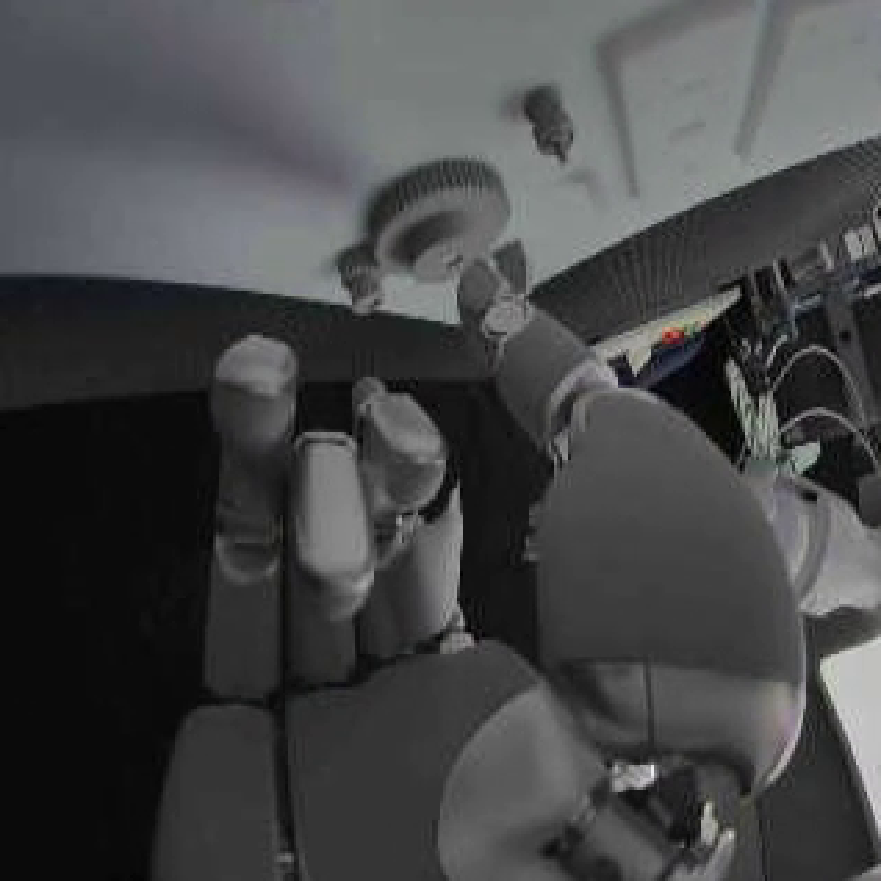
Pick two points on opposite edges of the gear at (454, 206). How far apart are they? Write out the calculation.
True size: about 5.6 cm
Endpoints: (375, 258), (500, 178)
Size in the image = sqrt((500 - 375)^2 + (258 - 178)^2) = 148 px
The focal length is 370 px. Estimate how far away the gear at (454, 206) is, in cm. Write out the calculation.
Depth = focal length * true size / size in the image = 370 * 5.6 / 148 = 14.0 cm
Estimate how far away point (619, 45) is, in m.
0.084
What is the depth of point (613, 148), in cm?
13.9
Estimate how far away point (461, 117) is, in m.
0.104
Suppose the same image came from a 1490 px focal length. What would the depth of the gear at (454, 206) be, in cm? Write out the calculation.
Depth = focal length * true size / size in the image = 1490 * 5.6 / 148 = 56.4 cm
